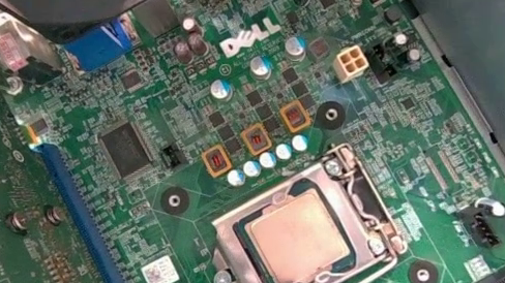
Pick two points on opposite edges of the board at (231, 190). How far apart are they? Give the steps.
Physical size ≈ 16.0 cm
Edge pixels: (115, 260), (439, 66)
Size in pixels = √((439 − 115)² + (260 − 66)²) = 378 px
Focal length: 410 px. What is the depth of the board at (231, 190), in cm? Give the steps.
Distance from the camera = focal length × physical size ÷ size in pixels = 410 × 16.0 ÷ 378 = 17.4 cm
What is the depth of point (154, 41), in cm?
17.9
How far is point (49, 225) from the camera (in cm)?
14.5
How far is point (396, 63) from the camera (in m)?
0.164
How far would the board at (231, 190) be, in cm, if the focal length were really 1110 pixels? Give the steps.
Distance from the camera = focal length × physical size ÷ size in pixels = 1110 × 16.0 ÷ 378 = 47.0 cm
